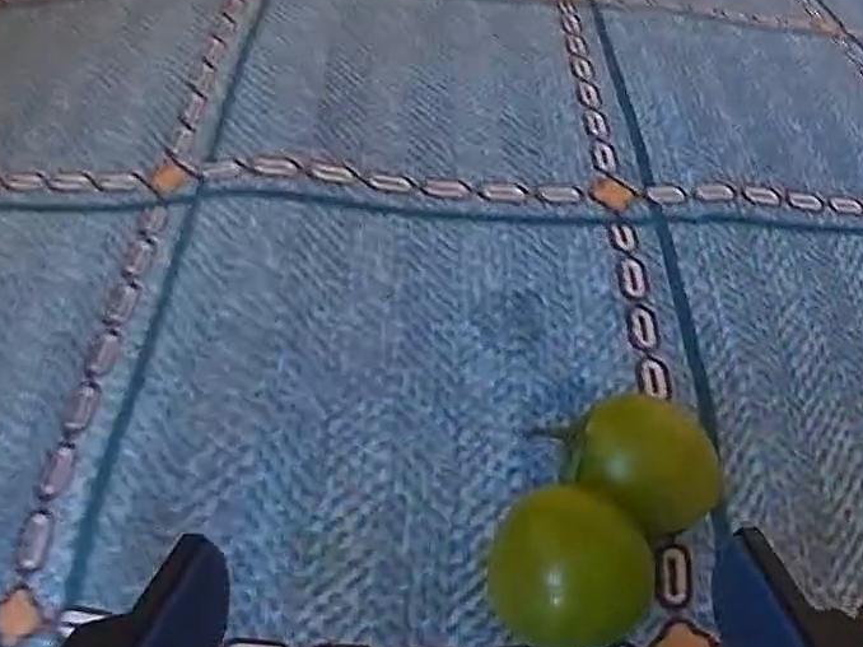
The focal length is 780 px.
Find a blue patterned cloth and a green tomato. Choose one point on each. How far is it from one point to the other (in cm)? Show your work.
Blue patterned cloth: at (234, 220), depth ≈ 19.8 cm
Green tomato: at (567, 564), depth ≈ 12.4 cm
Gap across the image ≈ 10.3 cm
Depth gap = 19.8 - 12.4 = 7.4 cm
Distance = √(gap across the image² + depth gap²) = √(10.3² + 7.4²) = 12.7 cm
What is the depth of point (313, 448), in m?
0.159
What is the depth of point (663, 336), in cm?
18.9
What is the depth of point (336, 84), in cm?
24.2
